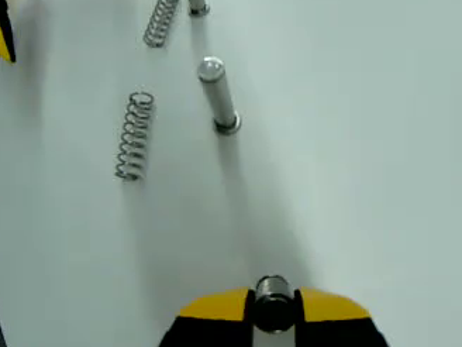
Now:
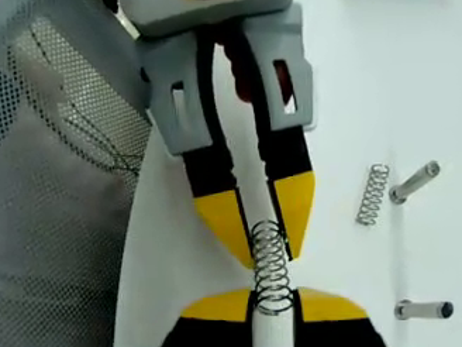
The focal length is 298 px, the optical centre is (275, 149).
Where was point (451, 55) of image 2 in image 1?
out of view
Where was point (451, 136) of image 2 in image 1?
out of view
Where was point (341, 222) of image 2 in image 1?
[138, 54]
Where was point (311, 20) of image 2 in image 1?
out of view
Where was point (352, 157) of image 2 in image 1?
out of view
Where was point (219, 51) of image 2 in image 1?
out of view
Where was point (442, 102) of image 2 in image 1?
out of view
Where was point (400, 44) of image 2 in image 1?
out of view
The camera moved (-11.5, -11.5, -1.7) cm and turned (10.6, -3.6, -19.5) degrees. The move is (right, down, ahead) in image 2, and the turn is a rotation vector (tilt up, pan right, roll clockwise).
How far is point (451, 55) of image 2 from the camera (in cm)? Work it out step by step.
Match in image 1: out of view, so can't triangulate
Depth ~ 34.0 cm
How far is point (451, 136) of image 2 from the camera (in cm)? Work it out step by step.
Match in image 1: out of view, so can't triangulate
Depth ~ 27.5 cm
